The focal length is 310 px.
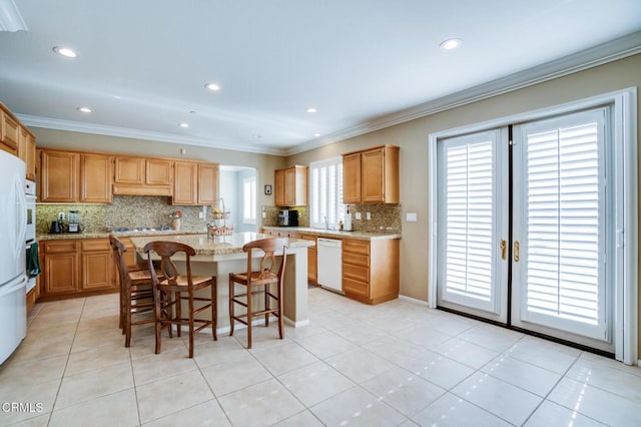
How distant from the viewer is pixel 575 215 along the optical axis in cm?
289

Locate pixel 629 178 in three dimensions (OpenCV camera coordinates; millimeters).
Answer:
(2560, -286, 2529)

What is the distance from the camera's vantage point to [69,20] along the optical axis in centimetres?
228

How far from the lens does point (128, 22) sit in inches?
91.0

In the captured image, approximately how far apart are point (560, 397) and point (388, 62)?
3.04m

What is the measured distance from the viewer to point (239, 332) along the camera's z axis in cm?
323

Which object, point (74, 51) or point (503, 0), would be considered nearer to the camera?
point (503, 0)

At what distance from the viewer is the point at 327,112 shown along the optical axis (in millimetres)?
4438

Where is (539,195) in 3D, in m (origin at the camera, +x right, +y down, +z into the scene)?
(2.24, -0.18, 3.13)

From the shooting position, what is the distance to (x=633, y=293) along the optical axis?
2547 millimetres

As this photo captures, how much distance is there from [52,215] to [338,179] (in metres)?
4.65

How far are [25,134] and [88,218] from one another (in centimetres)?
174

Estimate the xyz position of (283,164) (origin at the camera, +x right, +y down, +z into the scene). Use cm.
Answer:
(-85, -113, 712)

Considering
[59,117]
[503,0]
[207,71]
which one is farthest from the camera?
[59,117]

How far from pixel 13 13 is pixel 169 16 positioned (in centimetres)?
108

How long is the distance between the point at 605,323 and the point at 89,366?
14.7 feet

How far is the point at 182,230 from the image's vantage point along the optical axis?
5.70 metres

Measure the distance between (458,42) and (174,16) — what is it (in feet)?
7.43

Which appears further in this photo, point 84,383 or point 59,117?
point 59,117

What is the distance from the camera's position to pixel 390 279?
4.41m

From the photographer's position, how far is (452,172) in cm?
391

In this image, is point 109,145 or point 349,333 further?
point 109,145

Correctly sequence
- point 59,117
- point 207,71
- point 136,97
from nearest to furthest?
point 207,71 < point 136,97 < point 59,117
